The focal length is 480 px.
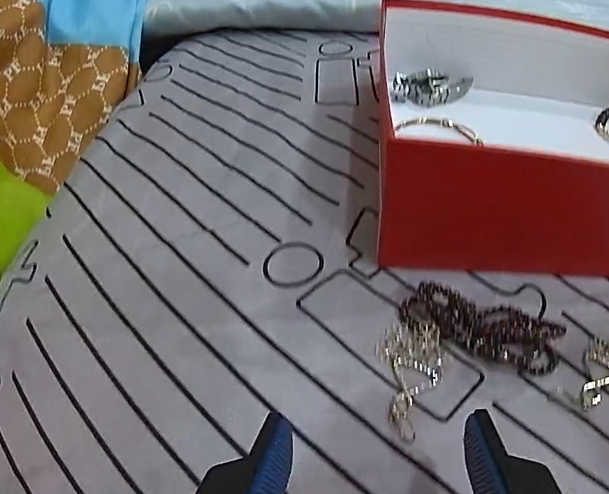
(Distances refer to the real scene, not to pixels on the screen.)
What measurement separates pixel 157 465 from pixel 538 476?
125mm

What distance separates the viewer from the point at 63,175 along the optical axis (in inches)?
13.50

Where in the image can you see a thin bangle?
(445, 125)

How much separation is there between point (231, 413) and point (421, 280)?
96 mm

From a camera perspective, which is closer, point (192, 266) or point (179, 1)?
point (192, 266)

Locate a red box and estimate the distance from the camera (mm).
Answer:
(569, 217), 168 mm

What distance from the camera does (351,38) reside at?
377 millimetres

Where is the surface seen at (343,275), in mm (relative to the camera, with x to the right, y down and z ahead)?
(16, 12, 202)

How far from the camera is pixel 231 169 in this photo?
0.256 metres

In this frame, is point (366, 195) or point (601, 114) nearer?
point (366, 195)

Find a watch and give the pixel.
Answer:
(427, 88)

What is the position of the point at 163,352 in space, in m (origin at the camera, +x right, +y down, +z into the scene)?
(-0.057, 0.040, 0.179)

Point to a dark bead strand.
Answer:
(483,328)

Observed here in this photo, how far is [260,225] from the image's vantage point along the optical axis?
8.87 inches

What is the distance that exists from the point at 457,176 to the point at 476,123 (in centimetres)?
14.2

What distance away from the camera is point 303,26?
38.4cm

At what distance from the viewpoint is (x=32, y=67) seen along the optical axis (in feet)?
1.091

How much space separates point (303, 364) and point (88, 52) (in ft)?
1.135

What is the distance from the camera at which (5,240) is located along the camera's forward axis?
25.1cm

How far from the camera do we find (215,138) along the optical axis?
0.915ft

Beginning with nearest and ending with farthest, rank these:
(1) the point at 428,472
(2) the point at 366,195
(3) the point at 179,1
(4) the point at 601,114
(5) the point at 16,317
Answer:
(1) the point at 428,472 → (5) the point at 16,317 → (2) the point at 366,195 → (4) the point at 601,114 → (3) the point at 179,1
